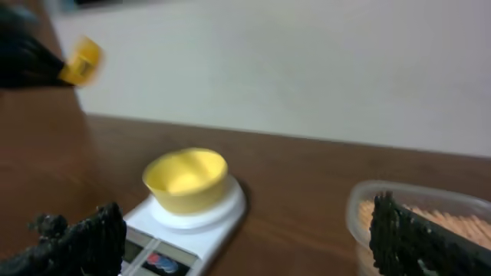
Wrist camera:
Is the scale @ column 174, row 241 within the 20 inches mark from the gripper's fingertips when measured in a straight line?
Yes
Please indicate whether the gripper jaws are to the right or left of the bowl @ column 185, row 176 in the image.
right
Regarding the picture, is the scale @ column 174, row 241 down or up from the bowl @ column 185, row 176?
down
